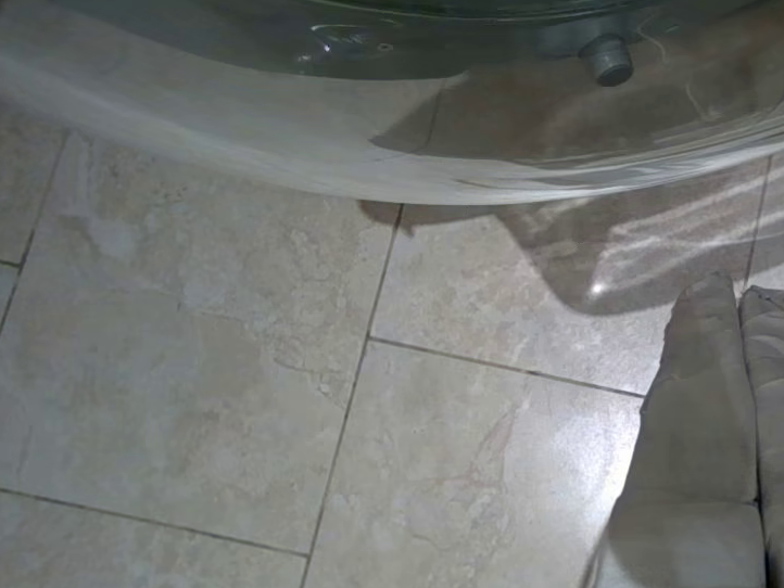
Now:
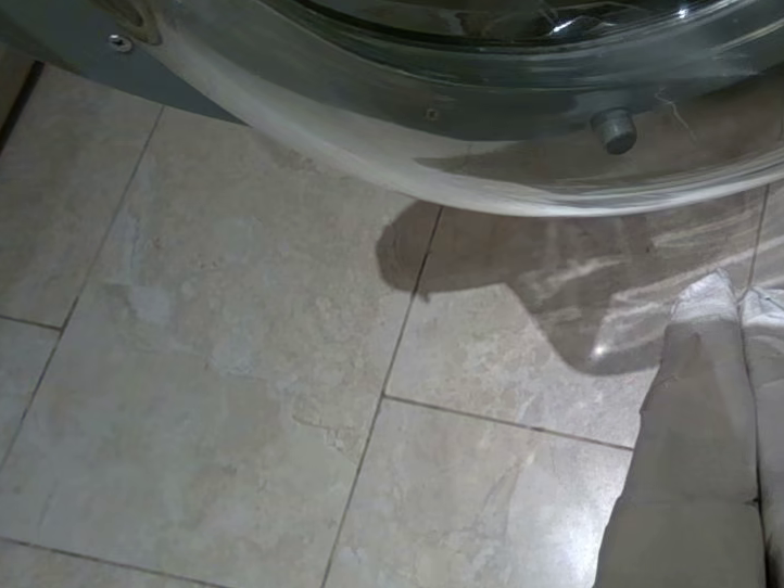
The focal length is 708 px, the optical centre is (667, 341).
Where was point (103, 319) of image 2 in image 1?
[64, 255]
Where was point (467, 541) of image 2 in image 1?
[462, 489]
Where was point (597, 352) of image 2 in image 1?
[595, 290]
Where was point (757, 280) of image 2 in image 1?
[766, 214]
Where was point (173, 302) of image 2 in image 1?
[137, 236]
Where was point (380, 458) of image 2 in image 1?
[368, 403]
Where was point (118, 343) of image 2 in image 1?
[83, 281]
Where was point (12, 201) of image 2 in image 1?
out of view
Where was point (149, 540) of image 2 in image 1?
[134, 487]
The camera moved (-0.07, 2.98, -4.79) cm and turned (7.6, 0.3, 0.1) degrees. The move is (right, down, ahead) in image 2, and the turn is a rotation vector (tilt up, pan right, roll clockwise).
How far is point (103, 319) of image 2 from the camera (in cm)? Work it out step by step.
In image 1: (64, 255)
Lens distortion: small
Corrected for the turn = (64, 255) rotated by (-7.6, -0.3, -0.1) degrees = (62, 350)
Disparity in x = 62 - 103 = -41 px
Pixels from centre = 62 - 667 = -605 px
Depth = (focal length * move right - pixels from centre * move ahead) / disparity = (708 * (-0.07) - (-605) * (-4.79)) / (-41) = (-49.56 - 2897.95) / (-41) = -2947.51 / (-41) = 71.9 cm
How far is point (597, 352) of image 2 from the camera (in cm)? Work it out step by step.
In image 1: (595, 290)
Lens distortion: small
Corrected for the turn = (595, 290) rotated by (-7.6, -0.3, -0.1) degrees = (591, 384)
Disparity in y = 384 - 352 = 32 px
Pixels from centre = 384 - 341 = 43 px
Depth = (focal length * move down - pixels from centre * move ahead) / disparity = (708 * 2.98 - 43 * (-4.79)) / 32 = (2109.84 - (-205.97)) / 32 = 2315.81 / 32 = 72.4 cm
